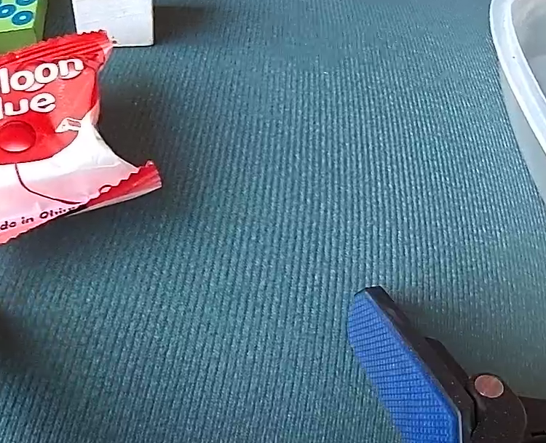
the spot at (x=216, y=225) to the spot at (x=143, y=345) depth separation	2 cm
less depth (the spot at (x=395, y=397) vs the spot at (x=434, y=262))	the spot at (x=395, y=397)
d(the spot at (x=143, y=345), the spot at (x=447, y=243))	10 cm
